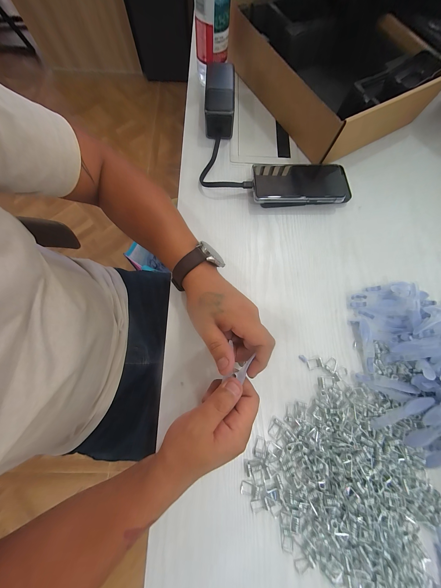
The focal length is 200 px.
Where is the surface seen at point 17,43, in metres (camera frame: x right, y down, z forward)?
(-1.222, -1.507, 1.209)

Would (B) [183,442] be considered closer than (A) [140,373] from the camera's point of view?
Yes

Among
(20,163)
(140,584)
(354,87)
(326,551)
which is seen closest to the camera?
(20,163)

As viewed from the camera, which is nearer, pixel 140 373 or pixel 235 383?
pixel 235 383

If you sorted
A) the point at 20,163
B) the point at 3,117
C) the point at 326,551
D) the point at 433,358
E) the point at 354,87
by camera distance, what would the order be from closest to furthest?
the point at 3,117, the point at 20,163, the point at 326,551, the point at 433,358, the point at 354,87

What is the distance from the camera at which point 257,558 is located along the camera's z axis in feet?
0.794

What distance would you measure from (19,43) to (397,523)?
2474 millimetres

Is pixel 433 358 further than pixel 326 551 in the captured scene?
Yes

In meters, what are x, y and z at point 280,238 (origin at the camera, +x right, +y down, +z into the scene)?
(0.108, -0.101, 0.361)

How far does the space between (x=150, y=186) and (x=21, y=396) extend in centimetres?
29.8

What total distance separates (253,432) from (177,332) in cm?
17.6

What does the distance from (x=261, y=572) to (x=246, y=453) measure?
12.3cm

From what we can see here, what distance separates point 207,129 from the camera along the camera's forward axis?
37.5 centimetres

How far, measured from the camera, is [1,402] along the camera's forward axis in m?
0.214

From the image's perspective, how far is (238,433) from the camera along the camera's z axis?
0.664 ft

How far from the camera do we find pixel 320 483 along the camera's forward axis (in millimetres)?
252

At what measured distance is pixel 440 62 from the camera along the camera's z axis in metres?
0.354

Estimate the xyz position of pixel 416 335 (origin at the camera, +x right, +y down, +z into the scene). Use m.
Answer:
(0.283, 0.060, 0.289)

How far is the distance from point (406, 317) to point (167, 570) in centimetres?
46.4

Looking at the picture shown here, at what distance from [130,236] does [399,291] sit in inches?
16.75

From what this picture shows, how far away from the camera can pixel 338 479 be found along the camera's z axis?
0.822ft

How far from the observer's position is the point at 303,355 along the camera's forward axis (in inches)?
11.88

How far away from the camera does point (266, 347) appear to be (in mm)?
212
